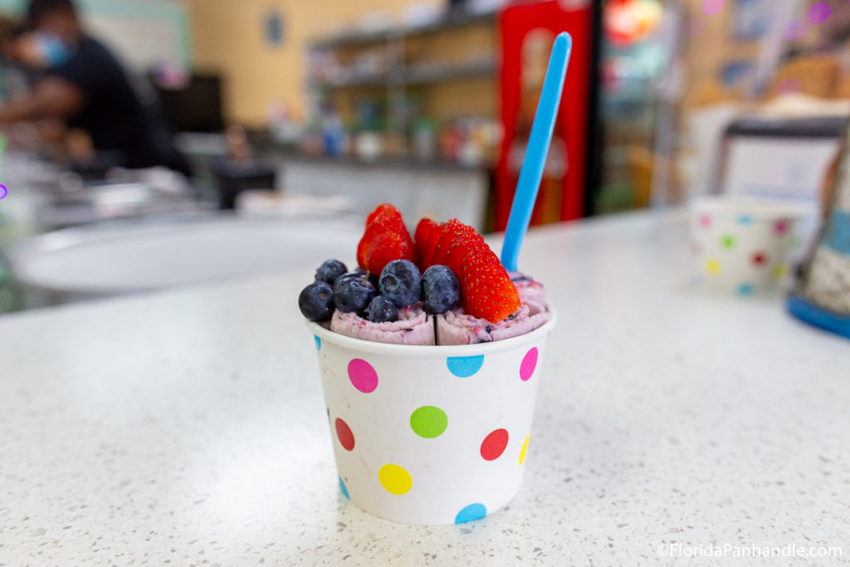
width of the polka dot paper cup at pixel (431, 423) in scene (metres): 0.082
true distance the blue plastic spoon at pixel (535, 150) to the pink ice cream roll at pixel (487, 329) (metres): 0.073
